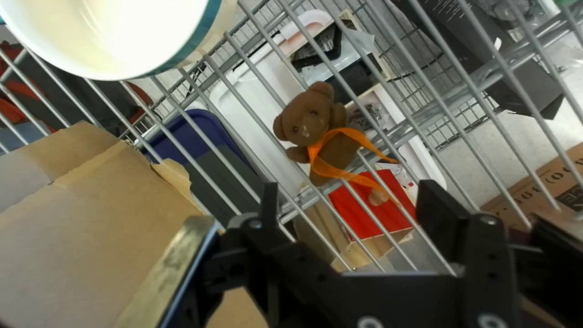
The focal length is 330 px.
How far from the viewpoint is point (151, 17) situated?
198mm

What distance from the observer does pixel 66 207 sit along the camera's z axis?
200mm

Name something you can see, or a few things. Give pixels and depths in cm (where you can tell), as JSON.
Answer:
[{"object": "orange ribbon", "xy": [313, 152]}, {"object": "bowl", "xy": [109, 34], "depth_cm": 20.3}]

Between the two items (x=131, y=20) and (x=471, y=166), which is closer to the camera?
(x=131, y=20)

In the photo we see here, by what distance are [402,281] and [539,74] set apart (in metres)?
0.703

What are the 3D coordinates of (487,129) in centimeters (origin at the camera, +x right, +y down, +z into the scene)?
(46.6, -8.6, 79.8)

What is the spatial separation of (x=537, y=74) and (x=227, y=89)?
1.890 ft

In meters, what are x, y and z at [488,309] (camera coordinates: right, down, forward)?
(0.042, 0.031, 0.072)

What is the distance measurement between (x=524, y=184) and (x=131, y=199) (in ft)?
3.113

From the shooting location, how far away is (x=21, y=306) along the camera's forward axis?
0.548ft

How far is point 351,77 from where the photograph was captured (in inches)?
21.45

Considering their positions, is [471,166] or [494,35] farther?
[471,166]

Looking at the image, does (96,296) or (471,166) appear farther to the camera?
(471,166)

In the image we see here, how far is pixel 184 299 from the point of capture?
88 mm

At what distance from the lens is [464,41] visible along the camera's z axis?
2.051ft

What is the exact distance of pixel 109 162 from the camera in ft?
0.758

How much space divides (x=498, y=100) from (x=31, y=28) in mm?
786

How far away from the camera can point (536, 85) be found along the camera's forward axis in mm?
624
